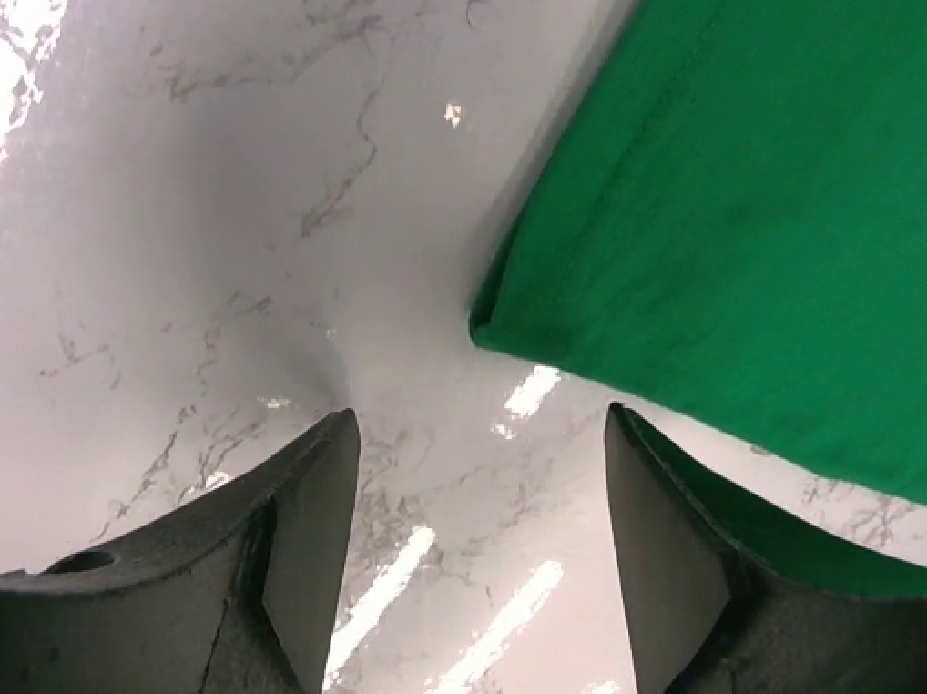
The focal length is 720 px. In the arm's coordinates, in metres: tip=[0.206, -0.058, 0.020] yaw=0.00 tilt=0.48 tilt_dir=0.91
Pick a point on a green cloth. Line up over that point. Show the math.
Green cloth: pixel (785, 235)
Going straight down, the gripper lands at: (457, 391)
Error right in the picture ~ 0.079 m
Error up in the picture ~ 0.029 m
Picture right, in the arm's axes = (cos(yaw), sin(yaw)) = (cos(0.00), sin(0.00)) = (1.000, 0.000)
Picture up, in the arm's axes = (-sin(yaw), cos(yaw)) = (0.000, 1.000)
Move = error right * picture right + error up * picture up = 0.079 * (1.000, 0.000) + 0.029 * (0.000, 1.000) = (0.079, 0.029) m
Target = tip + move = (0.206, -0.058) + (0.079, 0.029) = (0.285, -0.029) m
Distance to move = sqrt(0.079**2 + 0.029**2) = 0.084 m
Lined up already (within 0.02 m)? 0.084 >= 0.02, so no
